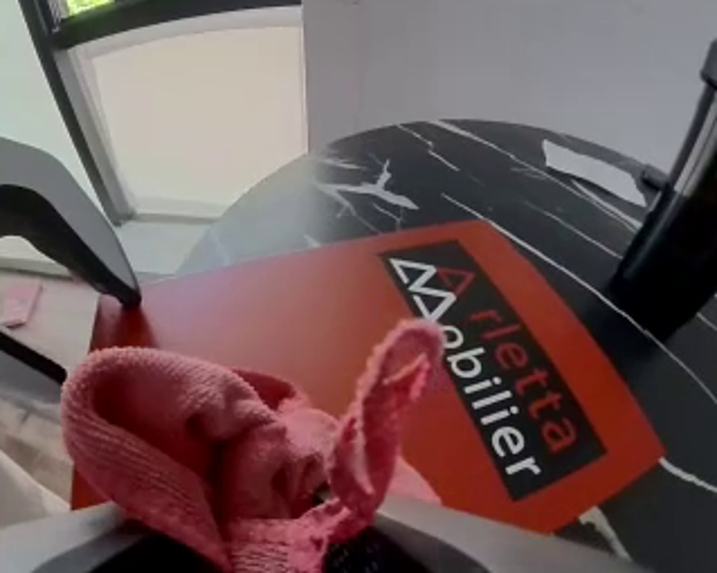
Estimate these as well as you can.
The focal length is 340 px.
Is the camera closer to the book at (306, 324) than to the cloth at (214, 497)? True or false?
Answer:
false
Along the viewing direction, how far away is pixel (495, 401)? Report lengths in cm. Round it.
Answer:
14 centimeters
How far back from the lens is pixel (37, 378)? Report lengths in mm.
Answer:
98 millimeters
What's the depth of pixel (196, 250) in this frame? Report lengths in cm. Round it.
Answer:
24 centimeters
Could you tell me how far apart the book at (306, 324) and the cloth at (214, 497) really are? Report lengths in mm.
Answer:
94 millimeters
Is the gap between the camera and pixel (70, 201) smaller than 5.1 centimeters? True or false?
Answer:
false
